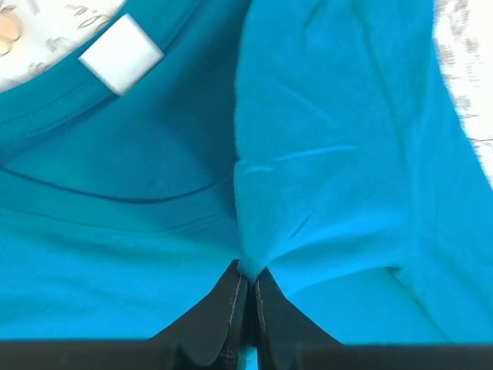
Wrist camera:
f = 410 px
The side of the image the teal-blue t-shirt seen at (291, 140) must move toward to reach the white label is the left.
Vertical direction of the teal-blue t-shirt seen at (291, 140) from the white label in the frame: down
